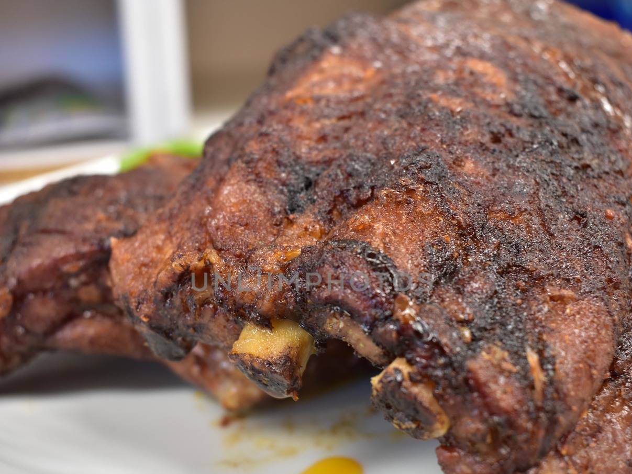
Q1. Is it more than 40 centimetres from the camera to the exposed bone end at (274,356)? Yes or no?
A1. No

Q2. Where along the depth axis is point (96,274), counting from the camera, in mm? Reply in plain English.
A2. From the lens, point (96,274) is about 343 millimetres away.

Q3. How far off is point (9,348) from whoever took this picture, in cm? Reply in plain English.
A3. Measured from the camera, point (9,348) is 34.9 centimetres away.

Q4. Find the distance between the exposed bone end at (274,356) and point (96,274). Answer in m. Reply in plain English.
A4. As the crow flies, the exposed bone end at (274,356) to point (96,274) is 0.082 metres.

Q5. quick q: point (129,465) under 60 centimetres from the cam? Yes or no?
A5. Yes

